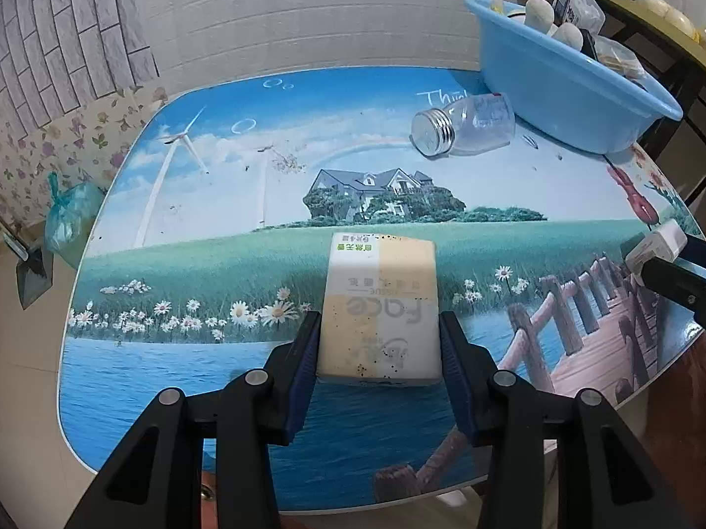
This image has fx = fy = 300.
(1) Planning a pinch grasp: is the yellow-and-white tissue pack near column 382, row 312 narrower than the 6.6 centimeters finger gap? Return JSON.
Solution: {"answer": true}
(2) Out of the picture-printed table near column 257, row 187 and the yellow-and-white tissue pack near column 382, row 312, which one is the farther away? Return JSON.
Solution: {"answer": "picture-printed table"}
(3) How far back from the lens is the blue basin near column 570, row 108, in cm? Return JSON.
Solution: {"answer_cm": 19.5}
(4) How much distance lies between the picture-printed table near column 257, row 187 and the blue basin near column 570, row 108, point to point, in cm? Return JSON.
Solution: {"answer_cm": 24.5}
